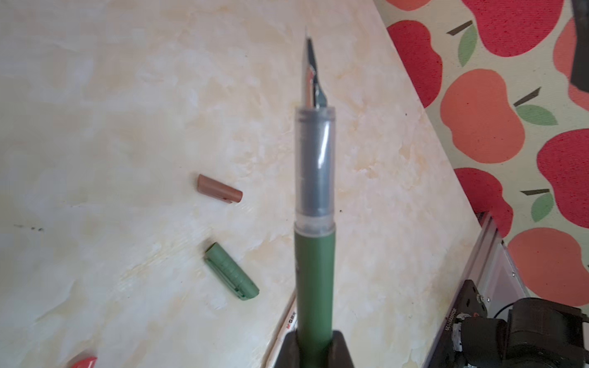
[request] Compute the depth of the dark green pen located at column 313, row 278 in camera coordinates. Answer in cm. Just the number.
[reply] 7.7
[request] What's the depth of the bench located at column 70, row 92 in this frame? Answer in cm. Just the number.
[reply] 22.5
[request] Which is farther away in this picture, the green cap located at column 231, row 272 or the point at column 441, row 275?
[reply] point at column 441, row 275
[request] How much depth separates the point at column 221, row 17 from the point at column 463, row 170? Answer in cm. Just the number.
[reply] 29.0
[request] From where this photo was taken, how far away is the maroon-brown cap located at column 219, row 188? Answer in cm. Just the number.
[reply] 25.8
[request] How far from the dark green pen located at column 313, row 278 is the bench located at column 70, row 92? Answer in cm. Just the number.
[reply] 24.6
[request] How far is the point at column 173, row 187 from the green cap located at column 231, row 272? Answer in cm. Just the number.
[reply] 8.4
